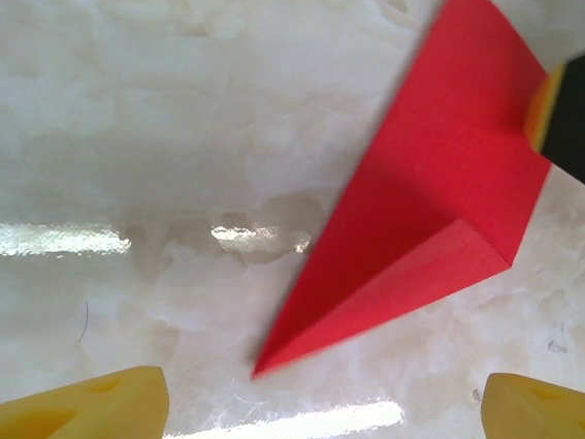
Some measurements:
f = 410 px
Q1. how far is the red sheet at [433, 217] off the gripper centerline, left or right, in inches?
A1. Right by 1.9 inches.

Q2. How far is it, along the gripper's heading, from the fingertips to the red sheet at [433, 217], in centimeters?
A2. 10.0 centimeters.

